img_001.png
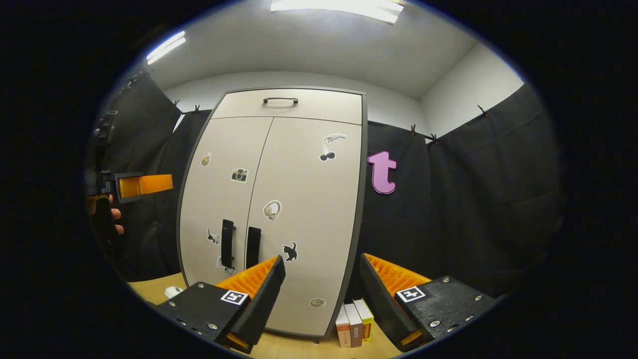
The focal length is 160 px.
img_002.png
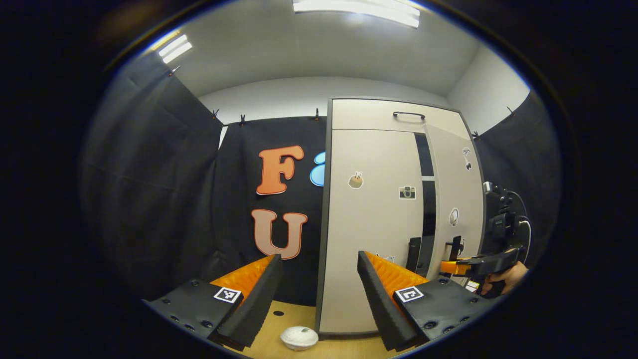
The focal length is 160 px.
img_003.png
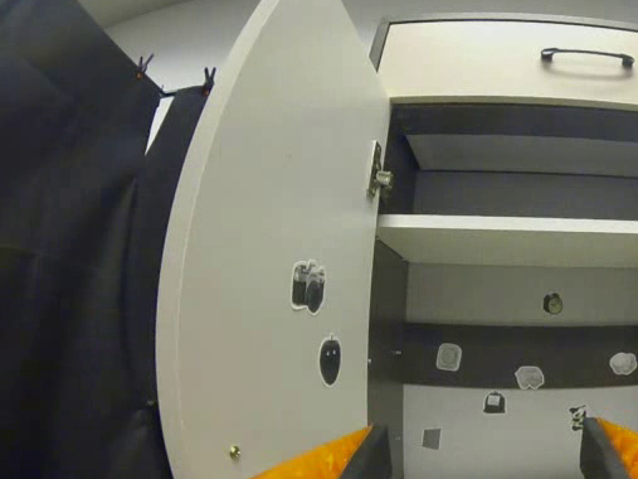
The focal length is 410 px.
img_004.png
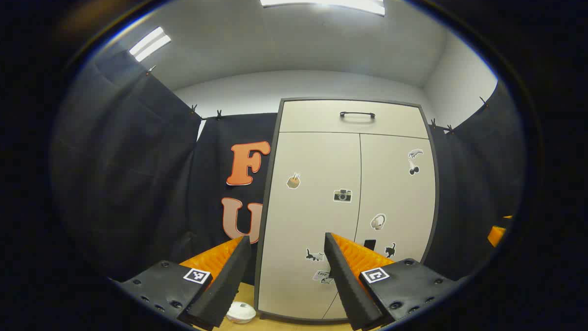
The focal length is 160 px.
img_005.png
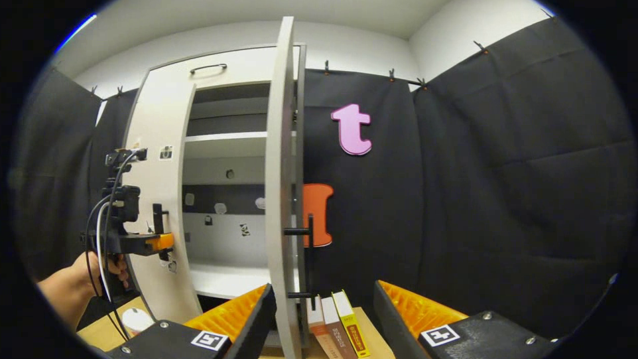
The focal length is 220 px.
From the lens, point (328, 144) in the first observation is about 0.415 meters away.
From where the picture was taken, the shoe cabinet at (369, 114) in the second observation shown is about 0.449 meters away.
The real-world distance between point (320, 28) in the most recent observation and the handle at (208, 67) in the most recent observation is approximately 1.608 meters.
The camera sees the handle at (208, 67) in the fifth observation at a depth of 0.334 meters.
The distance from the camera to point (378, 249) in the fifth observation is 0.740 meters.
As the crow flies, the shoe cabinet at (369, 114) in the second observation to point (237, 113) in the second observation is 1.866 meters.
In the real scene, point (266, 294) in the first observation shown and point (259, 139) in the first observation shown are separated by 0.432 meters, point to point.
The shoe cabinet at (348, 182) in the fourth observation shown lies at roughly 0.400 meters from the camera.
